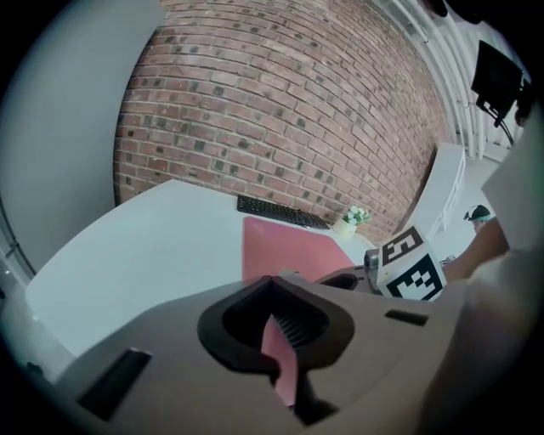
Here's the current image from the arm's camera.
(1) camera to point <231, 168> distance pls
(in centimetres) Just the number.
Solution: 51.8
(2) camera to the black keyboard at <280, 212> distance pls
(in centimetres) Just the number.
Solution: 52.2
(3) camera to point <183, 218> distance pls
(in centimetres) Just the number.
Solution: 29.3
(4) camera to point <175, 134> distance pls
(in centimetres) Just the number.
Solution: 40.4
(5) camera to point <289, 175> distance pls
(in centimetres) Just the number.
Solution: 57.9
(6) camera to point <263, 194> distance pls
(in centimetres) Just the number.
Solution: 59.9
